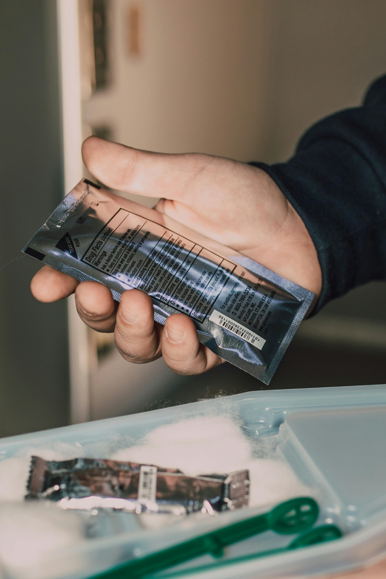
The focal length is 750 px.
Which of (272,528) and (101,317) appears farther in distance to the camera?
(101,317)

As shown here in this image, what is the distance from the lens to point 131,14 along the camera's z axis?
4.13 ft

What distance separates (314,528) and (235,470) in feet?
0.18

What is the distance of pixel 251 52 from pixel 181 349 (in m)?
1.00

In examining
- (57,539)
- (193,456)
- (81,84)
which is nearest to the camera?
(57,539)

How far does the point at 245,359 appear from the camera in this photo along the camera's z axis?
1.55ft

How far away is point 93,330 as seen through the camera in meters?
0.51

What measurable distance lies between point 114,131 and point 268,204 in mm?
685

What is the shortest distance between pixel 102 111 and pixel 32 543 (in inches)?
38.3

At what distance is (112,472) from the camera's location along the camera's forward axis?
15.2 inches

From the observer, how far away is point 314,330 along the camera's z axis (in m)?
0.55

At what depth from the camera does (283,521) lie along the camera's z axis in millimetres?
368

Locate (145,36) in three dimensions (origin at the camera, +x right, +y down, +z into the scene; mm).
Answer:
(-74, -404, 1266)

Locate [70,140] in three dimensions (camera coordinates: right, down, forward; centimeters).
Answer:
(-19, -23, 122)

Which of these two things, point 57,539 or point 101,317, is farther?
point 101,317

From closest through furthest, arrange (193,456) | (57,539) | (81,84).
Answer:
(57,539), (193,456), (81,84)

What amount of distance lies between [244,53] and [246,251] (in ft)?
2.86

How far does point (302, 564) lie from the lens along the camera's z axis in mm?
351

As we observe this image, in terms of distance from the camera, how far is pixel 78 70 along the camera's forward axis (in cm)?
122

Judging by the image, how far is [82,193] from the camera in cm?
48

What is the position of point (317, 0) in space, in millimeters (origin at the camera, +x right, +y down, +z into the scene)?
(258, -590, 1607)

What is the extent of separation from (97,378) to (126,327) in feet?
0.45

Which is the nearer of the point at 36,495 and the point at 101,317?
the point at 36,495
